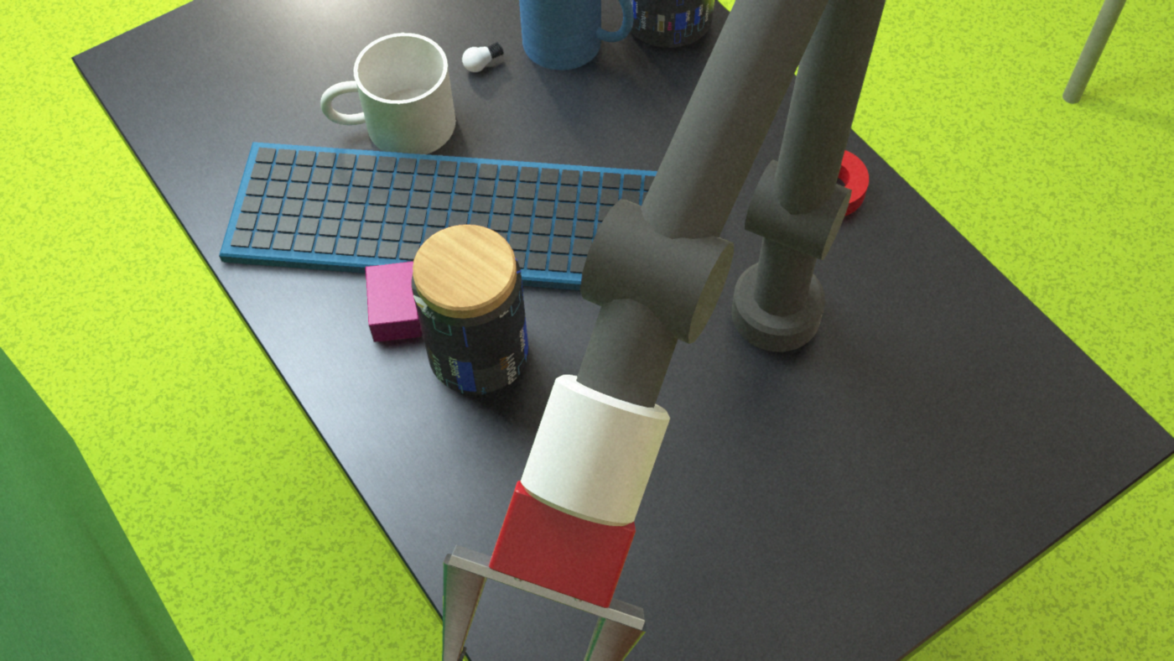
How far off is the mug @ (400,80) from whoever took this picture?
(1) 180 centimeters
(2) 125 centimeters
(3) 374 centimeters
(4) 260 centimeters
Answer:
2
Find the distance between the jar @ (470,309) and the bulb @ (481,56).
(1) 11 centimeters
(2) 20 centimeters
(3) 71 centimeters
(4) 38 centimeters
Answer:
4
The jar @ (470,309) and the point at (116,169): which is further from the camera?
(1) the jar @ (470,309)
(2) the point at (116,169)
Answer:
2
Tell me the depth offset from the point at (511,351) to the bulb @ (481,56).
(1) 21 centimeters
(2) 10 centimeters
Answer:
1
